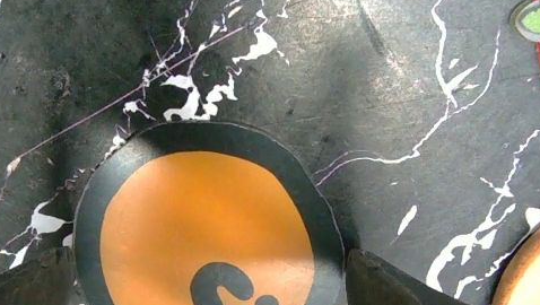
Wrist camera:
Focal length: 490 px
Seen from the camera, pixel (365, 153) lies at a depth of 5.5 inches.
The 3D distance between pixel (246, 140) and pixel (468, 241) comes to 3.0 inches.
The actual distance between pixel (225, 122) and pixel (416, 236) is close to 2.7 inches.
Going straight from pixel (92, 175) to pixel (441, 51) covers 3.9 inches.
